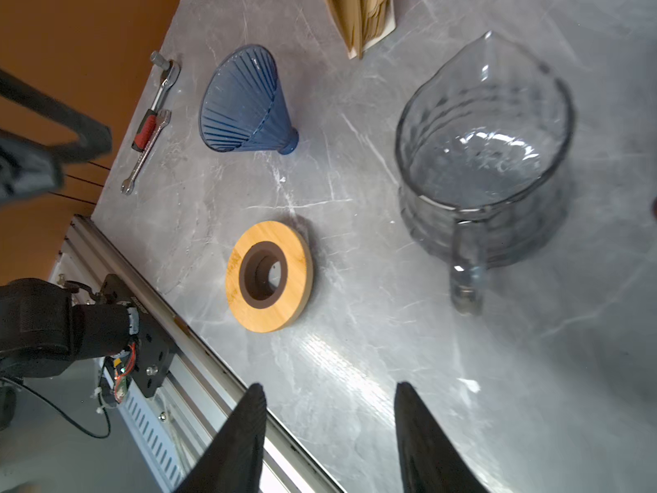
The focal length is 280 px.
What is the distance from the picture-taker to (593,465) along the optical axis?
161 mm

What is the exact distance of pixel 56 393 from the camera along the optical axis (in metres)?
0.47

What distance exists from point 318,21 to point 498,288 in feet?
1.10

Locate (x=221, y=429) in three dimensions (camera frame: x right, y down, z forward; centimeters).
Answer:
(-2.8, 4.5, 7.4)

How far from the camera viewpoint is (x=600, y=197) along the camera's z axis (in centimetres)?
17.6

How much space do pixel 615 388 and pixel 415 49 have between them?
0.932ft

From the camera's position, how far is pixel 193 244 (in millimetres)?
367

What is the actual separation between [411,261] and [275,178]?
0.18 meters

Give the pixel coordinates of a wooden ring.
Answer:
[269, 275]

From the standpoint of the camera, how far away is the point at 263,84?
10.11 inches

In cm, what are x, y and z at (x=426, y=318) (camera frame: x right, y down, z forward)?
(7.7, 5.2, 21.6)

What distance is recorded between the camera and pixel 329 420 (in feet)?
0.80

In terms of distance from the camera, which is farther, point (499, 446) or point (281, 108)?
point (281, 108)

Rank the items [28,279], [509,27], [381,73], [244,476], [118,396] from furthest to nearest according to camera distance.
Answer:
[118,396] → [28,279] → [381,73] → [509,27] → [244,476]

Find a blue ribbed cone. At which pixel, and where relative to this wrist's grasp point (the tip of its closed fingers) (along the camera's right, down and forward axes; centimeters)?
(243,102), offset (-8.5, -18.3, 17.8)

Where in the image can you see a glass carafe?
(482, 141)

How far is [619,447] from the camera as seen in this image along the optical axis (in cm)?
15.7

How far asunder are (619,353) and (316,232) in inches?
9.07

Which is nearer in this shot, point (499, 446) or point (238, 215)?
point (499, 446)

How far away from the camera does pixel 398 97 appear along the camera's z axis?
25.7 centimetres
